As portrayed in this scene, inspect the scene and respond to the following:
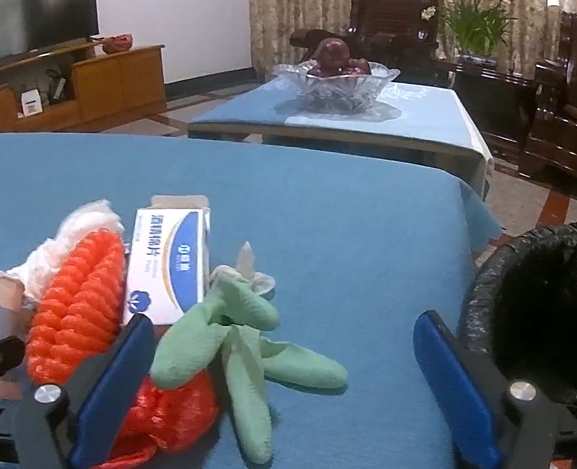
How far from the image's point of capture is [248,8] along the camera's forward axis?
361.0 centimetres

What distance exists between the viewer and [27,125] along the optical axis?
213.9 centimetres

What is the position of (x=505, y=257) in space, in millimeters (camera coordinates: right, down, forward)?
(171, 20, 259)

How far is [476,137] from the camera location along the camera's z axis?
61.8 cm

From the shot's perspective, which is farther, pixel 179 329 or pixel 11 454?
pixel 179 329

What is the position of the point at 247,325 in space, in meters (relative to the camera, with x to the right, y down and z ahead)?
(-0.022, 0.049, 0.195)

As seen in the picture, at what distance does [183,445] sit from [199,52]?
3.88m

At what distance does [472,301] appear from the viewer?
0.23m

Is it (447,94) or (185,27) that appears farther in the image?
(185,27)

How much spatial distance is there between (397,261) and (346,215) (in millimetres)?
88

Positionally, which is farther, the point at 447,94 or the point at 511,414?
the point at 447,94

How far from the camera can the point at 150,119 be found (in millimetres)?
2782

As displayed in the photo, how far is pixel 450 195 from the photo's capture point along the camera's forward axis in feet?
1.39

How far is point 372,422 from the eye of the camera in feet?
0.62

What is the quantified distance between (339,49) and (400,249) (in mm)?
537

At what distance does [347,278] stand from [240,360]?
0.430ft

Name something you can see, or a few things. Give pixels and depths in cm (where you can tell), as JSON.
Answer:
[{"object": "TV", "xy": [29, 13], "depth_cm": 191.6}, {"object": "green glove", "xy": [248, 347], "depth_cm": 20.4}, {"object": "glass fruit bowl", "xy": [336, 83]}]

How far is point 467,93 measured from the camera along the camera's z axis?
201.2 cm
